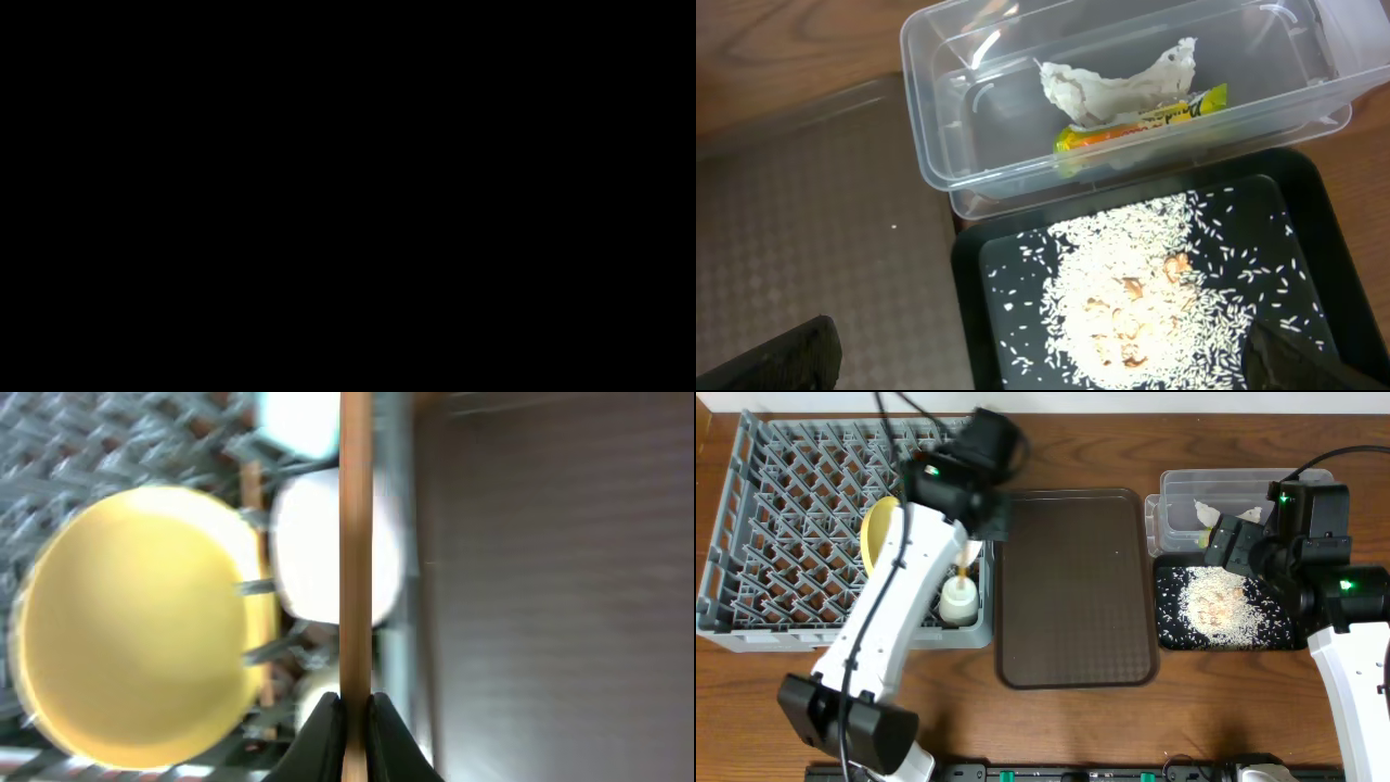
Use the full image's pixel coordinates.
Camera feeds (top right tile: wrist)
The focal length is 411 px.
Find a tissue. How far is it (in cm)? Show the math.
Position in the image: (1115, 83)
Opposite edges: (1049, 99), (1192, 74)
Apparent size = √((1192 − 1049)² + (99 − 74)²) = 145 px
True size ≈ 11.6 cm
Depth = focal length × true size ÷ apparent size = 411 × 11.6 ÷ 145 = 32.9 cm
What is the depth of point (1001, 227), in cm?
34.1
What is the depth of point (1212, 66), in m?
0.348
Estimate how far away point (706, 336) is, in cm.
37.5
